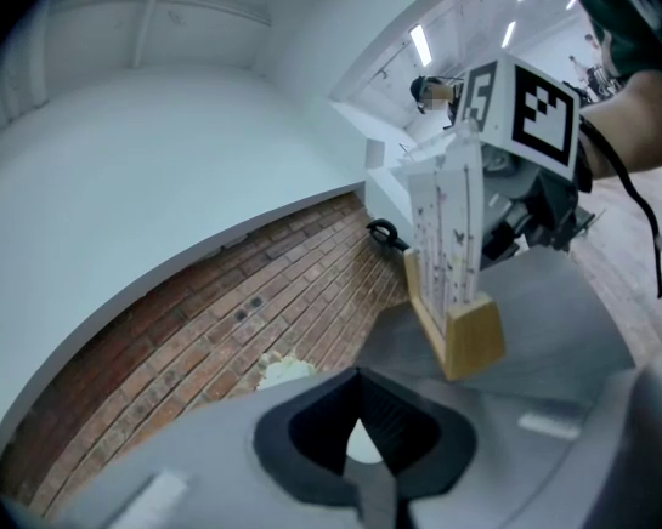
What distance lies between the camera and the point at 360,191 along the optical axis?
1309 millimetres

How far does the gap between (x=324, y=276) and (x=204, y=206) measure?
55.0 cm

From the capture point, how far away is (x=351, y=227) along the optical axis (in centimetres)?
113.0

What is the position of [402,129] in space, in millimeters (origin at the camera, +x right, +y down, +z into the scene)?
(1901, -3803, 4265)

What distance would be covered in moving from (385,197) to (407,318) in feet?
2.93

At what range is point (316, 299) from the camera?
0.76m

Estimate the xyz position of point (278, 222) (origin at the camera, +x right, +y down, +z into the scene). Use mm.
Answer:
(-242, -195, 834)

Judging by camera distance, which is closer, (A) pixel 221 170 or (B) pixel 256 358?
(B) pixel 256 358

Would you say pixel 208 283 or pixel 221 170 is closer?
pixel 208 283

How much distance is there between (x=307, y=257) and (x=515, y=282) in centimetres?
78.5

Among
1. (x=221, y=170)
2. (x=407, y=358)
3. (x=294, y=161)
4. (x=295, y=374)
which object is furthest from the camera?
(x=294, y=161)

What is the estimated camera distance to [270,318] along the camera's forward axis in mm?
619

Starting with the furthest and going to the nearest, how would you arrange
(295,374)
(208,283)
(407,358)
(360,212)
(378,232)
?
(360,212) > (378,232) > (208,283) > (407,358) > (295,374)

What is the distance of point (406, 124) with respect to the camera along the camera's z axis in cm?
426.1

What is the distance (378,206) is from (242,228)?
987 millimetres

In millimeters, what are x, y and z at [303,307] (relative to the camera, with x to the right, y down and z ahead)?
(-111, 169, 707)

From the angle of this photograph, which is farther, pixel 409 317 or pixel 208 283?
pixel 409 317

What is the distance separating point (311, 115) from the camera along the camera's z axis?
118.5 centimetres

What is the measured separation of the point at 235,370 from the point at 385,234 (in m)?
0.97

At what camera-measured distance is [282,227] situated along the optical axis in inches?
32.76

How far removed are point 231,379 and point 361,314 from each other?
60.6 centimetres

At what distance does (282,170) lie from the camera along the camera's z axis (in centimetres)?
81.3

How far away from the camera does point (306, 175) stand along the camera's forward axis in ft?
2.95
